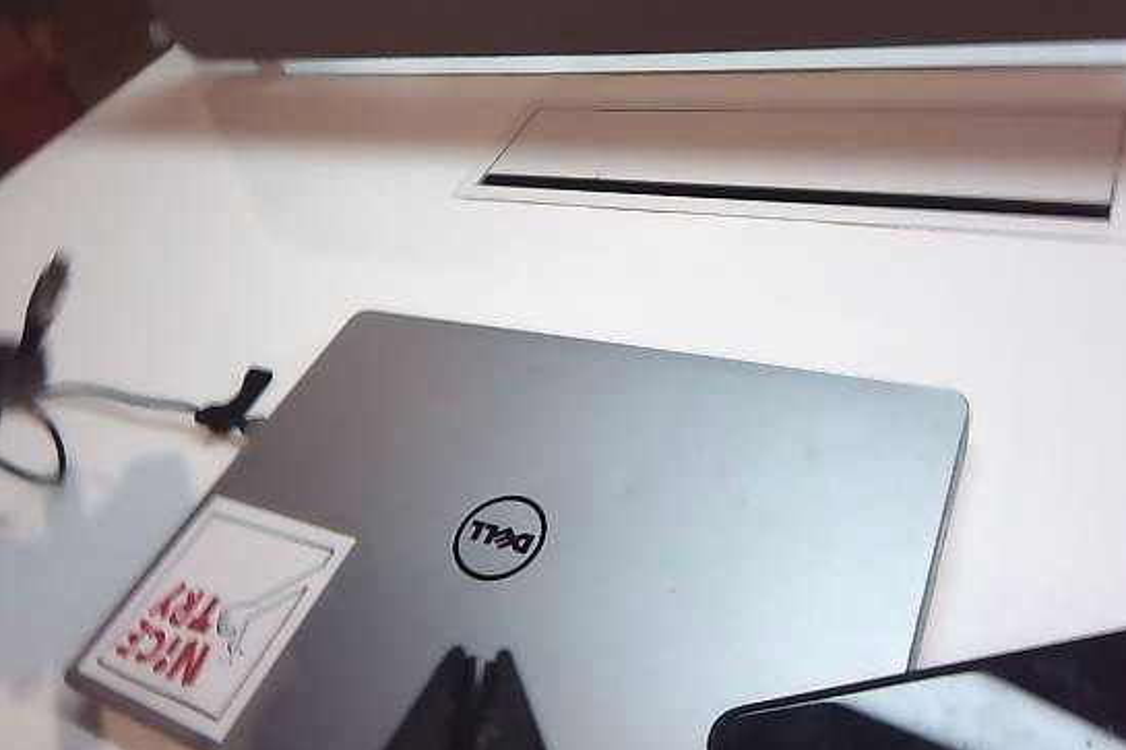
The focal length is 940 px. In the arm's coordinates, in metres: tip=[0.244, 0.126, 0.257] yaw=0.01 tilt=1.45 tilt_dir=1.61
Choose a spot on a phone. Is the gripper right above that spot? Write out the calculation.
Phone: pixel (974, 746)
Where the gripper would land: below the image
Offset right in the image ≈ 0.081 m
Offset up in the image ≈ 0.090 m
Image right, in the arm's axes = (cos(yaw), sin(yaw)) = (cos(0.01), sin(0.01)) = (1.000, 0.010)
Image up, in the arm's axes = (-sin(yaw), cos(yaw)) = (-0.010, 1.000)
Move = offset right × image right + offset up × image up = 0.081 × (1.000, 0.010) + 0.090 × (-0.010, 1.000) = (0.080, 0.091) m
Goal = tip + move = (0.244, 0.126) + (0.080, 0.091) = (0.324, 0.217) m
Distance to move = √(0.080² + 0.091²) = 0.121 m
Lined up (within 0.02 m)? 0.121 ≥ 0.02, so no
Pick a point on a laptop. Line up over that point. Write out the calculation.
Laptop: pixel (684, 515)
Where the gripper would land: below the image
Offset right in the image ≈ 0.002 m
Offset up in the image ≈ 0.192 m
Image right, in the arm's axes = (cos(yaw), sin(yaw)) = (cos(0.01), sin(0.01)) = (1.000, 0.010)
Image up, in the arm's axes = (-sin(yaw), cos(yaw)) = (-0.010, 1.000)
Move = offset right × image right + offset up × image up = 0.002 × (1.000, 0.010) + 0.192 × (-0.010, 1.000) = (0.000, 0.192) m
Goal = tip + move = (0.244, 0.126) + (0.000, 0.192) = (0.244, 0.318) m
Distance to move = √(0.000² + 0.192²) = 0.192 m
Lined up already (within 0.02 m)? 0.192 ≥ 0.02, so no
